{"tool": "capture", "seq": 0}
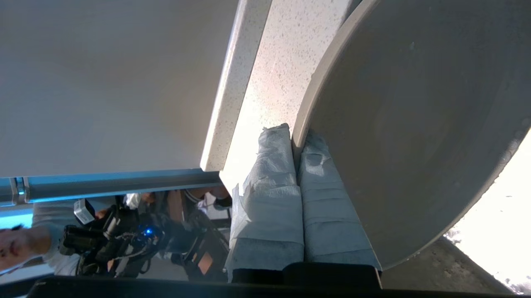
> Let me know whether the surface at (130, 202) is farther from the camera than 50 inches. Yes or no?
No
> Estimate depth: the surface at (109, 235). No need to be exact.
25 inches
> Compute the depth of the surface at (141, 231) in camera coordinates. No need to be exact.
26 inches
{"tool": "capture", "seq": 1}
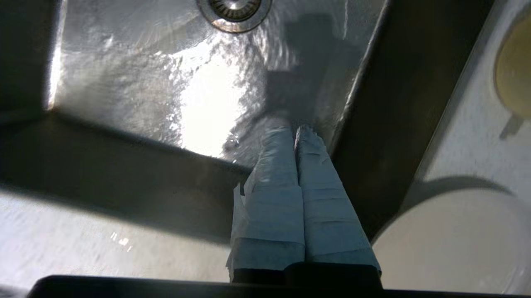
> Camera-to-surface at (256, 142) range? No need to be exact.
18 inches
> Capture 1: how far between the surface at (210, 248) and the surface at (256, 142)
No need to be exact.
9 inches
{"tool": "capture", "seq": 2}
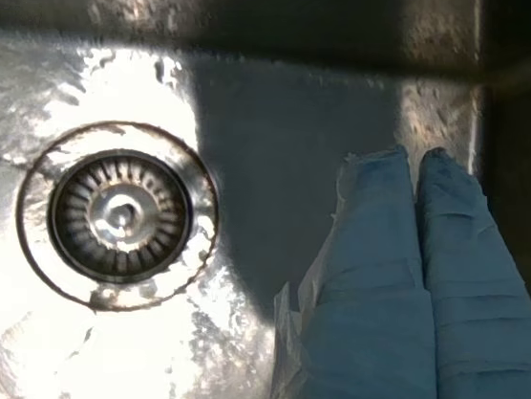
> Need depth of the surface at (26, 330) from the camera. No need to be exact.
16 inches
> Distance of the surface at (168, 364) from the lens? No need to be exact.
17 inches
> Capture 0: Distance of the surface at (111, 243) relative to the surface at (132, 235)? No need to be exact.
2 inches
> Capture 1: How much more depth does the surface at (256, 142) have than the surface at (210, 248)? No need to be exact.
8 inches
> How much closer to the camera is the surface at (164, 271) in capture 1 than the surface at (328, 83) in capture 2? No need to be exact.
6 inches
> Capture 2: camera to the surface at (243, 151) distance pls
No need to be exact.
17 inches
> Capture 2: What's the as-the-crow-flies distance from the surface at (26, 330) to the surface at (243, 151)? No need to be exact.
7 inches
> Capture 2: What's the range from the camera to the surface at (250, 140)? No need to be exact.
17 inches
